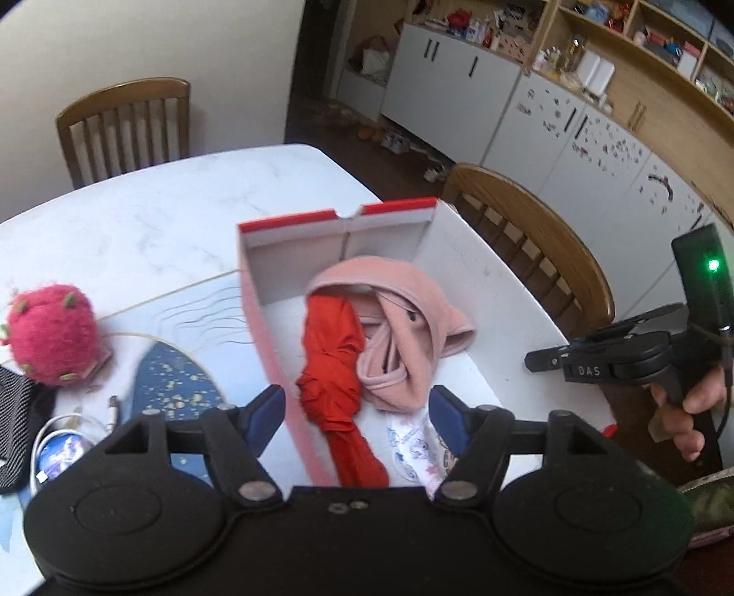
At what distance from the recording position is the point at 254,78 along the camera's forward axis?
90.0 centimetres

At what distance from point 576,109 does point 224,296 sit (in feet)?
5.567

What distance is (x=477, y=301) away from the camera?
0.315 m

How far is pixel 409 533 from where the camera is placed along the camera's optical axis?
1.95 inches

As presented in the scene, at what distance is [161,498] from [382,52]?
272.4 centimetres

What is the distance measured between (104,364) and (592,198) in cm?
178.9

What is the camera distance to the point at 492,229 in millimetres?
666

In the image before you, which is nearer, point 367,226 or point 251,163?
point 367,226

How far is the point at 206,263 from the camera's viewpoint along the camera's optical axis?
0.335 meters

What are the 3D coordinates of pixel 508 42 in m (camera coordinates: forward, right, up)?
(1.328, 0.810, 1.530)

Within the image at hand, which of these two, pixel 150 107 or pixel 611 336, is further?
pixel 150 107

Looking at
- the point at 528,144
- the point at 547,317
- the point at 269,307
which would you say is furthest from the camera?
the point at 528,144

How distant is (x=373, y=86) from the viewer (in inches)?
81.38

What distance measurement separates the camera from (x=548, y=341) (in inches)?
9.99

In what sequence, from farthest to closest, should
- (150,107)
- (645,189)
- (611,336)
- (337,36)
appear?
(337,36), (645,189), (150,107), (611,336)

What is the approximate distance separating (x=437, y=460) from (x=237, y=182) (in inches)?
16.86

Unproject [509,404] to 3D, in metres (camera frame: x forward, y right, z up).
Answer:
(0.300, 0.140, -0.087)

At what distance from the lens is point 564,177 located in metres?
1.362

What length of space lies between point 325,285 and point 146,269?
205 mm

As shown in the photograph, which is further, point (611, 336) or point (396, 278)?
point (396, 278)

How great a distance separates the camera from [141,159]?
32.36 inches

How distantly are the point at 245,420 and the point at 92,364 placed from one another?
22.8 cm

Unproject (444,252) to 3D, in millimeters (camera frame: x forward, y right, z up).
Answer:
(336, 80, 63)
